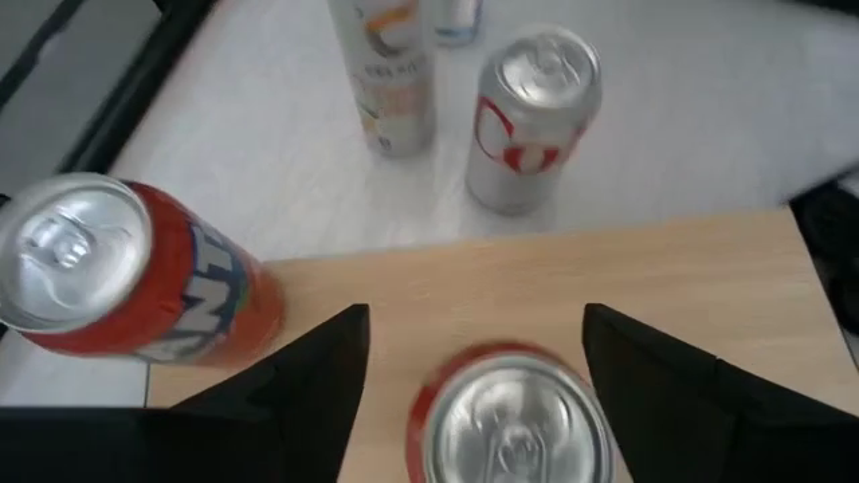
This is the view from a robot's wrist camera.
In the gripper's camera frame, the direction toward the silver Coke can @ (541, 82) is up.
The in-plane displacement between the gripper axis and the slim white can @ (377, 24) amounts to four centimetres left and nine centimetres up.
The fingertips would come level with the slim white can @ (377, 24) after a forward move of fourteen centimetres.
From the fingertips, the distance to the red canned beverage @ (129, 282) comes to eleven centimetres.
